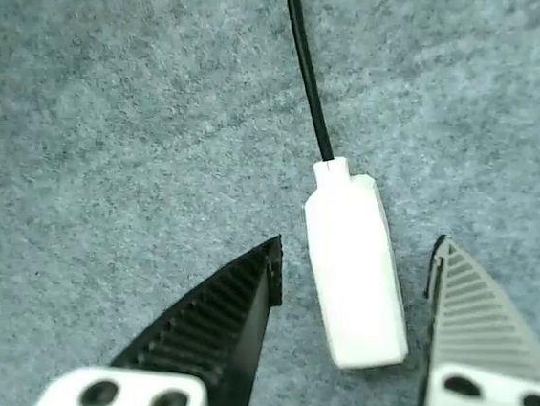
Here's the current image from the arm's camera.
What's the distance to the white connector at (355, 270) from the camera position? Looks like 12.1 centimeters.
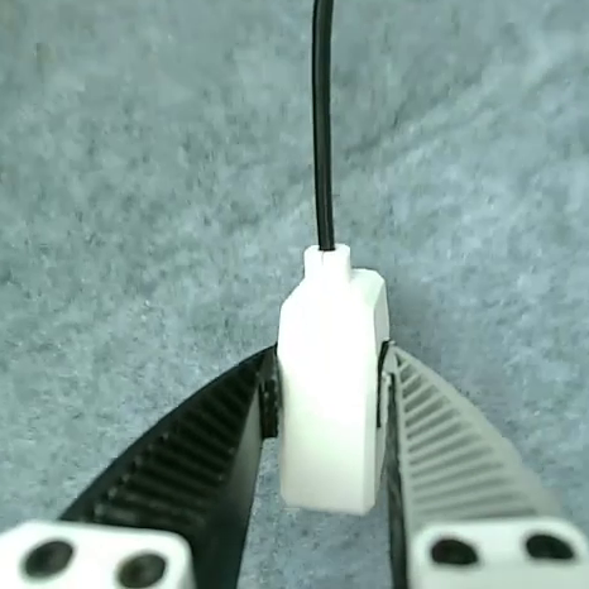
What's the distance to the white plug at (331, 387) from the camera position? Looks like 12.6 centimeters.
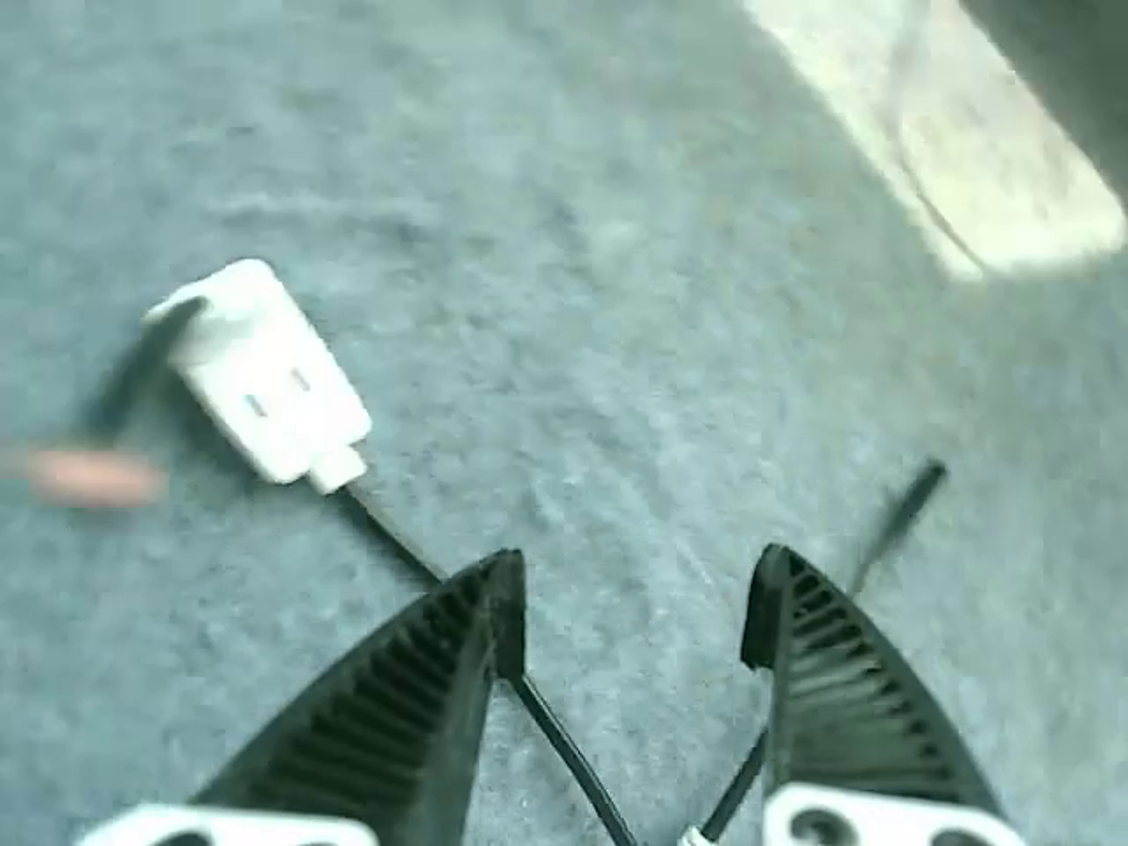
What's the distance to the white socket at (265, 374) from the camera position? Looks like 18.7 centimeters.
